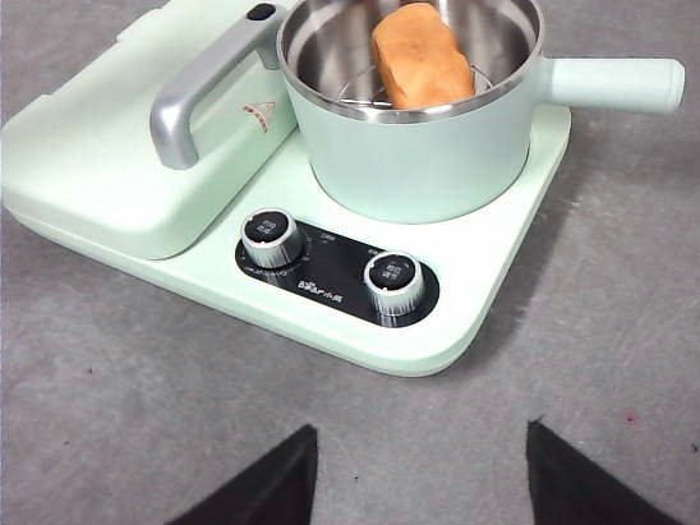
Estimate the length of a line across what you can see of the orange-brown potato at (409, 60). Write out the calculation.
True size ≈ 4.8 cm
Edge pixels: (380, 71), (458, 44)
Apparent size = √((458 − 380)² + (71 − 44)²) = 83 px
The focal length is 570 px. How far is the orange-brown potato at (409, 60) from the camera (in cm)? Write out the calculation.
Depth = focal length × true size ÷ apparent size = 570 × 4.8 ÷ 83 = 33.0 cm
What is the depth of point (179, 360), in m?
0.386
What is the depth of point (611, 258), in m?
0.410
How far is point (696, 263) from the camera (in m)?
0.402
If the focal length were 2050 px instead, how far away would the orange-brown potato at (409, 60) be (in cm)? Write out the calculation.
Depth = focal length × true size ÷ apparent size = 2050 × 4.8 ÷ 83 = 118.6 cm
